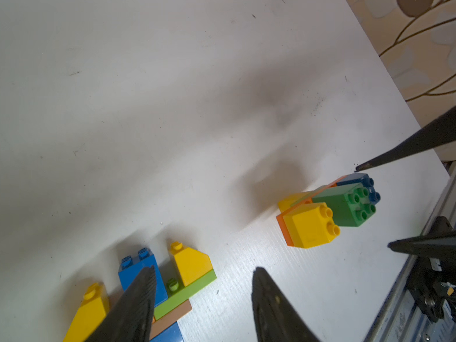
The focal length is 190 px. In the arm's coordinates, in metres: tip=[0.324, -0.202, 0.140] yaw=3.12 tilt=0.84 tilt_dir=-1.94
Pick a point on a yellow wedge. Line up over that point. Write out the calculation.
Yellow wedge: at (190, 265)
Spot straight below the gripper: (162, 253)
Error right in the image ≈ 0.021 m
Error up in the image ≈ -0.008 m
Image right, in the arm's axes = (cos(yaw), sin(yaw)) = (cos(3.12), sin(3.12)) = (-1.000, 0.022)
Image up, in the arm's axes = (-sin(yaw), cos(yaw)) = (-0.022, -1.000)
Move = error right × image right + error up × image up = 0.021 × (-1.000, 0.022) + (-0.008) × (-0.022, -1.000) = (-0.021, 0.008) m
New position = tip + move = (0.324, -0.202) + (-0.021, 0.008) = (0.303, -0.194) m
Length of the move = √((-0.021)² + 0.008²) = 0.022 m
Lined up before moving (within 0.02 m)? 0.022 ≥ 0.02, so no
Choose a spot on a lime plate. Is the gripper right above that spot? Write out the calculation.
Lime plate: at (189, 290)
Spot straight below the gripper: (162, 253)
Error right in the image ≈ 0.021 m
Error up in the image ≈ -0.028 m
Image right, in the arm's axes = (cos(yaw), sin(yaw)) = (cos(3.12), sin(3.12)) = (-1.000, 0.022)
Image up, in the arm's axes = (-sin(yaw), cos(yaw)) = (-0.022, -1.000)
Move = error right × image right + error up × image up = 0.021 × (-1.000, 0.022) + (-0.028) × (-0.022, -1.000) = (-0.020, 0.028) m
New position = tip + move = (0.324, -0.202) + (-0.020, 0.028) = (0.304, -0.174) m
Length of the move = √((-0.020)² + 0.028²) = 0.034 m
Lined up (within 0.02 m)? 0.034 ≥ 0.02, so no
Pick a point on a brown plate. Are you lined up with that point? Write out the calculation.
Brown plate: at (174, 314)
Spot straight below the gripper: (162, 253)
Error right in the image ≈ 0.008 m
Error up in the image ≈ -0.045 m
Image right, in the arm's axes = (cos(yaw), sin(yaw)) = (cos(3.12), sin(3.12)) = (-1.000, 0.022)
Image up, in the arm's axes = (-sin(yaw), cos(yaw)) = (-0.022, -1.000)
Move = error right × image right + error up × image up = 0.008 × (-1.000, 0.022) + (-0.045) × (-0.022, -1.000) = (-0.007, 0.045) m
New position = tip + move = (0.324, -0.202) + (-0.007, 0.045) = (0.317, -0.157) m
Length of the move = √((-0.007)² + 0.045²) = 0.046 m
Lined up (within 0.02 m)? 0.046 ≥ 0.02, so no
